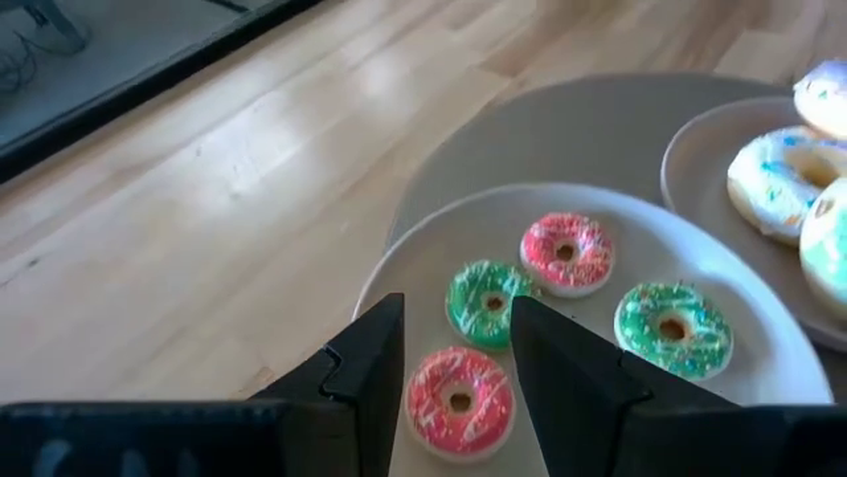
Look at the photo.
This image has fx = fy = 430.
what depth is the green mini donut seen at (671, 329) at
212 millimeters
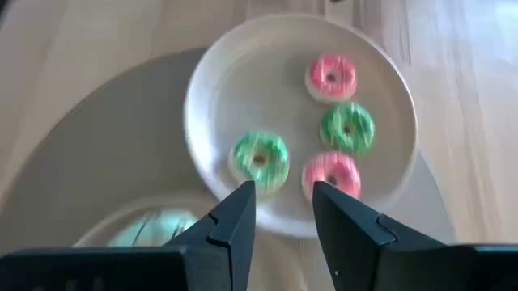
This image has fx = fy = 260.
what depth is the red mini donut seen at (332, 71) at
229 millimeters
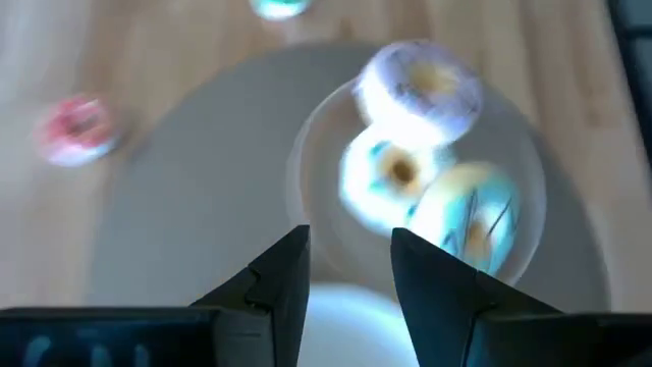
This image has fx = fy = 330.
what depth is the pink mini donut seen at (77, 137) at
241 millimeters
